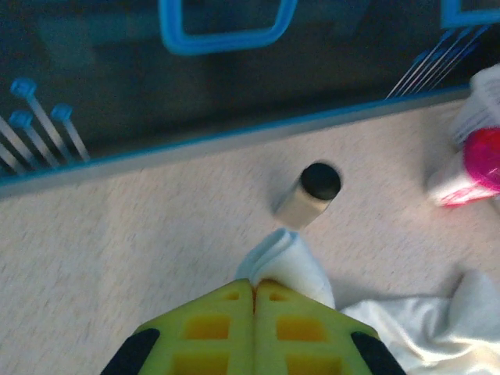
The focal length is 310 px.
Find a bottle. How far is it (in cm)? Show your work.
Pixel: (318, 183)
Edge pixels: (293, 185), (326, 208)
Size in pixels = √((326 - 293)² + (208 - 185)²) = 40 px
Physical size ≈ 4.2 cm
Depth = focal length · physical size / size in pixels = 310 · 4.2 / 40 = 32.5 cm
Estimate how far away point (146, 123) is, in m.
0.373
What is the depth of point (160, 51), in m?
0.290
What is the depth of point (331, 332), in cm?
6.3
